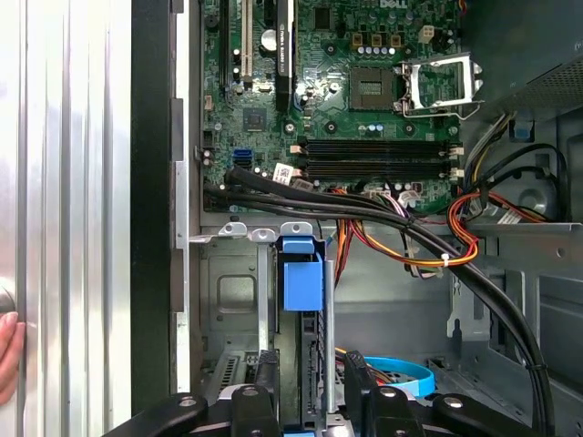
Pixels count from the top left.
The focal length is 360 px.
Prompt: Does the spot at (428, 88) fall at a range of less than 22 centimeters from the camera?
Response: nope

Prompt: Tell me: the spot at (308, 198) or the disk located at (302, 278), which is nearer the camera? Tell me briefly.
Response: Closer: the disk located at (302, 278)

Prompt: At what distance from the camera does the spot at (461, 115) appear? Answer in a sentence.
Response: I'd say 33.9 centimeters.

Prompt: Say the depth of the spot at (367, 106). Answer in a sentence.
Response: It's roughly 33.9 centimeters from the lens.

Prompt: The spot at (240, 372) and the spot at (437, 353): which of them is farther from the lens? Tell me briefly.
Response: the spot at (437, 353)

Prompt: What's the distance from my viewpoint to the spot at (373, 97)? Tell me briefly.
Response: 34.0 centimeters, roughly.

